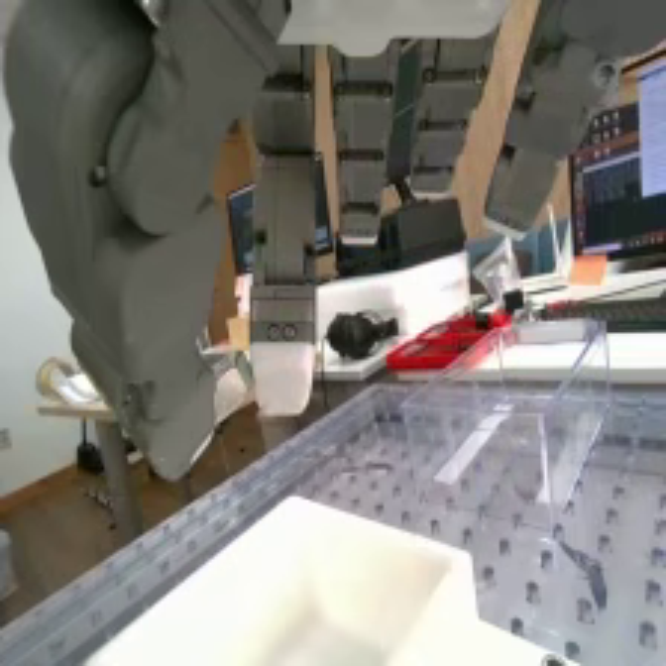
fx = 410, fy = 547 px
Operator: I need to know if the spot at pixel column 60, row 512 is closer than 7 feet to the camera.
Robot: No
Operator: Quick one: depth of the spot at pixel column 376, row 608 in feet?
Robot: 0.6
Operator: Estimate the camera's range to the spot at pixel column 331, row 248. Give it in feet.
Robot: 5.6
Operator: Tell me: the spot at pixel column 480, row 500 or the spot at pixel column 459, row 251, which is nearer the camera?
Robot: spot at pixel column 480, row 500
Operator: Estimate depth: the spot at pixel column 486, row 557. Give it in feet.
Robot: 0.8
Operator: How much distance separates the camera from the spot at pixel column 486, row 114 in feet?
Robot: 8.9
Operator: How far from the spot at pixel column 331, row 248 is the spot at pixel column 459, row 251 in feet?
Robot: 1.8
